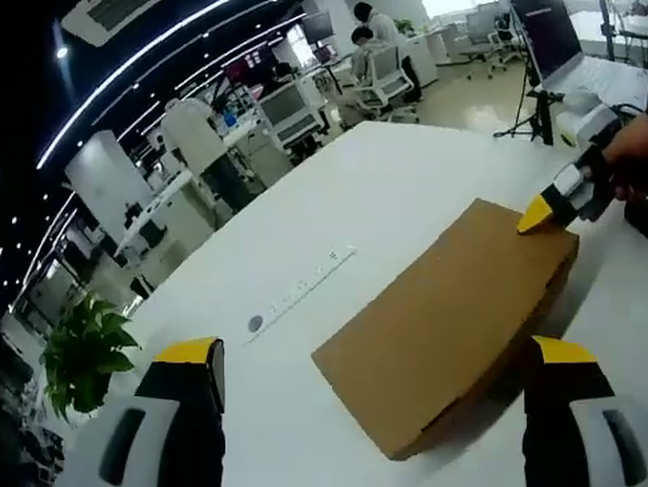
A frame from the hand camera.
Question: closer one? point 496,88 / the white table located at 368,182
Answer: the white table located at 368,182

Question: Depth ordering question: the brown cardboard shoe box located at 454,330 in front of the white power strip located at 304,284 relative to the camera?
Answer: yes

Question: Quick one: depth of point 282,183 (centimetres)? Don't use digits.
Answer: one hundred two centimetres

